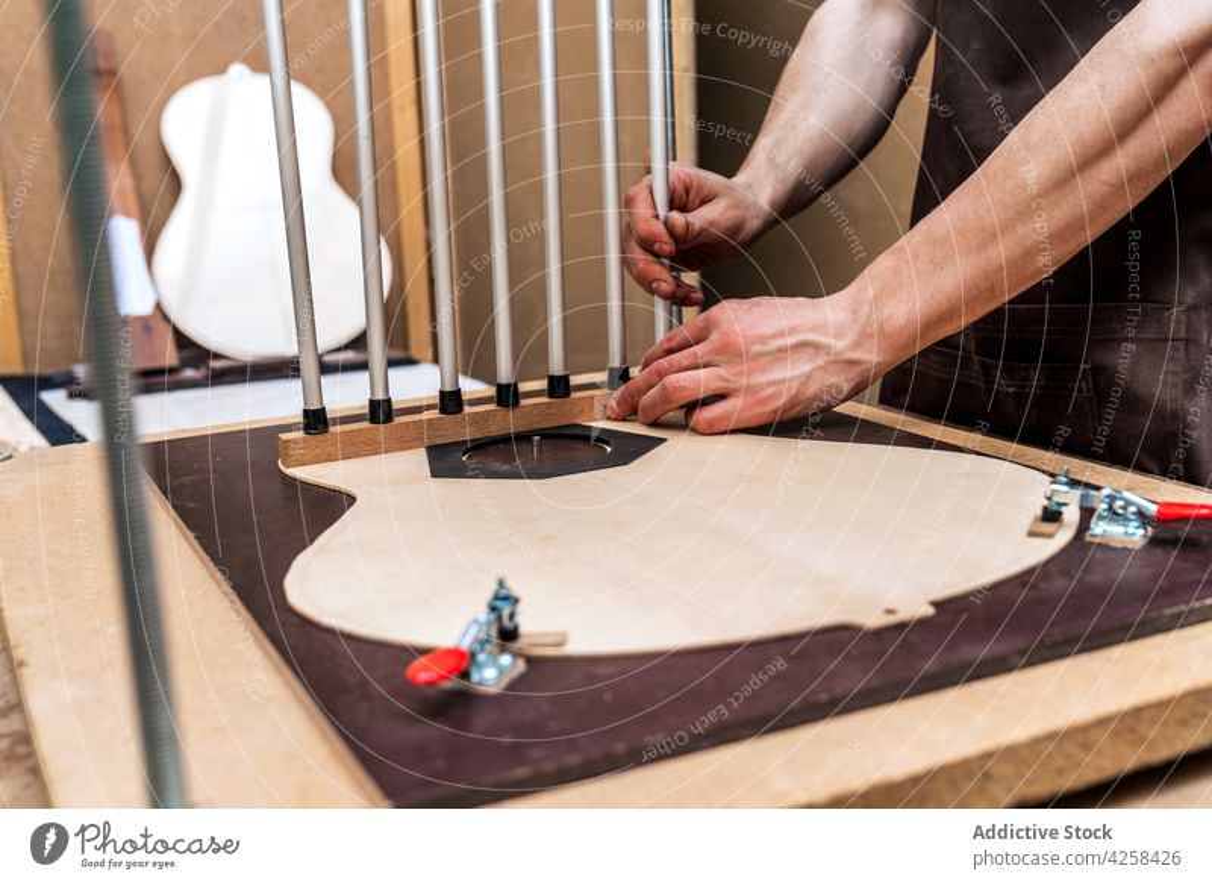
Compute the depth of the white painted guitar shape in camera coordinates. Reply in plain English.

The z-distance from the camera to the white painted guitar shape is 2.16 metres.

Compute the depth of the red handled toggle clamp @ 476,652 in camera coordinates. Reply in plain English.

The z-distance from the camera to the red handled toggle clamp @ 476,652 is 0.84 metres.

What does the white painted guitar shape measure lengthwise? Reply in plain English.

At its longest, the white painted guitar shape measures roughly 0.39 metres.

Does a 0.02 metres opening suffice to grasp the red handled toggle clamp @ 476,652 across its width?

no

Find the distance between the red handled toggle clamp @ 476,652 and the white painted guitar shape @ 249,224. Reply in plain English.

The segment joining the red handled toggle clamp @ 476,652 and the white painted guitar shape @ 249,224 has a length of 1.44 metres.

